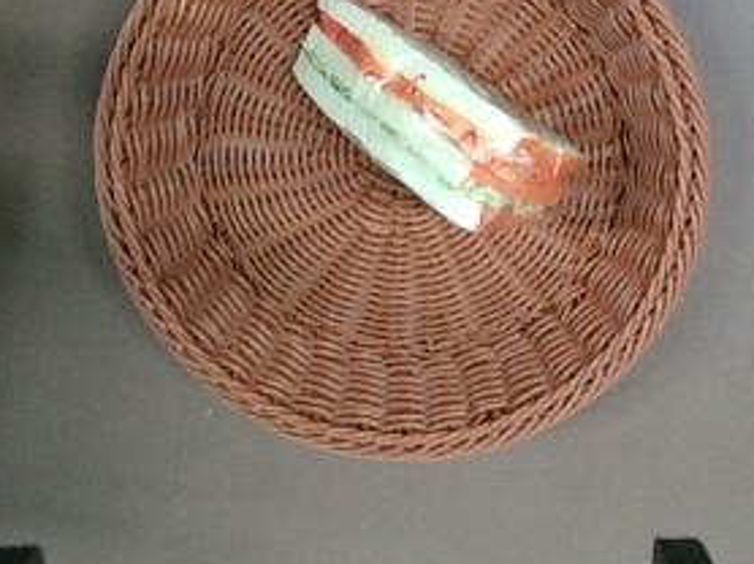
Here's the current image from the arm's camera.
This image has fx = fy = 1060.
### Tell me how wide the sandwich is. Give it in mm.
About 54 mm.

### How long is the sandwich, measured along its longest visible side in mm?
About 143 mm.

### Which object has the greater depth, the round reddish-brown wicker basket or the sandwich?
The round reddish-brown wicker basket.

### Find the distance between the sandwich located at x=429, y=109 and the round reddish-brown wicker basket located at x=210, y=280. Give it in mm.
About 166 mm.

